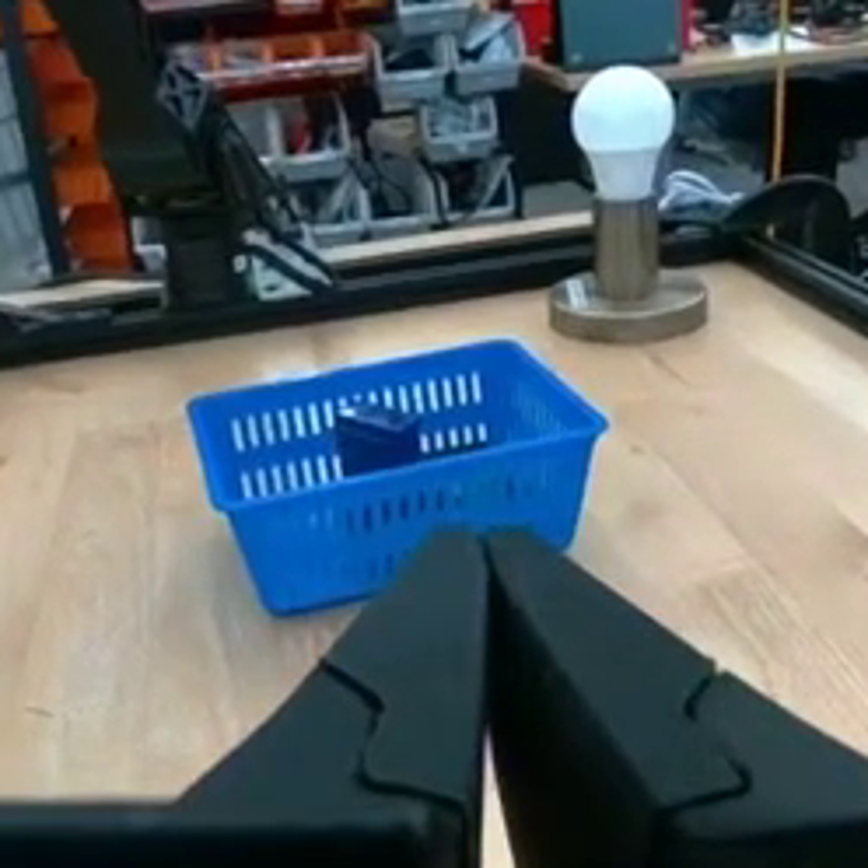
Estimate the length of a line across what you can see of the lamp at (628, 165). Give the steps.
True span ≈ 15.9 cm
Edge pixels: (628, 68), (628, 341)
Span in the image = 341 - 68 = 273 px
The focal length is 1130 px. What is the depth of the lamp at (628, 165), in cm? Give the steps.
Depth = focal length · true span / span in the image = 1130 · 15.9 / 273 = 65.8 cm
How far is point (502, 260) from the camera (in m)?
0.796
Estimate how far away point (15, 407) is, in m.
0.674
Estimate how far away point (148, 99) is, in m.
0.661
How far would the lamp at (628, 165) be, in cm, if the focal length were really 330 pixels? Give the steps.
Depth = focal length · true span / span in the image = 330 · 15.9 / 273 = 19.2 cm
